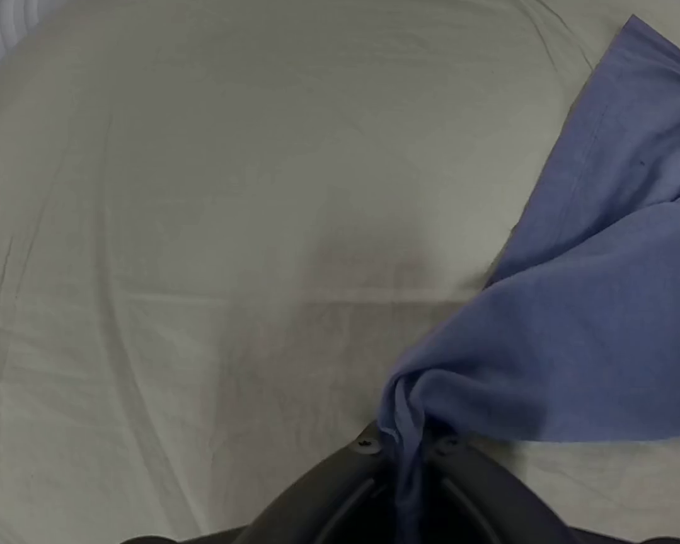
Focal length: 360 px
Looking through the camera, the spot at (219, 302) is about 146 mm away.
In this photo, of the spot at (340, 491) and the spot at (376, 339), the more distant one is the spot at (376, 339).
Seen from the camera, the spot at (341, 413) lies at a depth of 125 mm.
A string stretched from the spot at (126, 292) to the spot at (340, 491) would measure 135 mm.
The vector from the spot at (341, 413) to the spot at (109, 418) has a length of 102 mm.
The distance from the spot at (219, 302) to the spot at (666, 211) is 231 mm.
